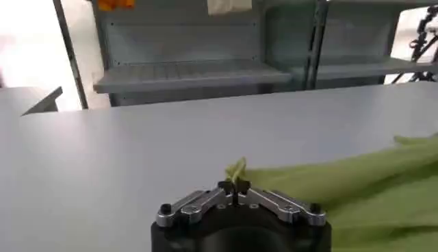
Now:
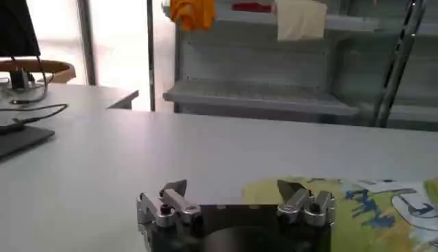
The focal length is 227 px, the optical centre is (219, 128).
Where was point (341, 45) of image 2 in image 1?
[269, 14]
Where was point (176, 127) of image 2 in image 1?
[113, 123]
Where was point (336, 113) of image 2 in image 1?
[273, 81]
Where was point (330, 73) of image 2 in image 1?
[262, 43]
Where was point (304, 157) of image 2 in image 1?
[251, 130]
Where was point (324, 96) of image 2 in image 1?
[261, 66]
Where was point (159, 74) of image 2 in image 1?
[84, 64]
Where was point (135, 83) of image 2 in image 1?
[56, 77]
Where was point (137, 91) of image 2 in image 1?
[59, 88]
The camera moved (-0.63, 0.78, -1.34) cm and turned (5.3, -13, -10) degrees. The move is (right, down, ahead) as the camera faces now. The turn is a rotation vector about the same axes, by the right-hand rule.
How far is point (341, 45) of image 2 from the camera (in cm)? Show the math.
In image 1: (269, 14)
Lens distortion: small
With the camera's turn undone = (269, 14) rotated by (-5.3, 13, 10) degrees = (342, 46)
Shift in x = 342 - 341 = 1 px, too small to triangulate
Estimated depth ≈ 122.5 cm
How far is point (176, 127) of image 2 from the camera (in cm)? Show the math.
In image 1: (113, 123)
Lens distortion: small
With the camera's turn undone = (113, 123) rotated by (-5.3, 13, 10) degrees = (171, 131)
Shift in x = 171 - 176 = -5 px, too small to triangulate
Estimated depth ≈ 48.6 cm
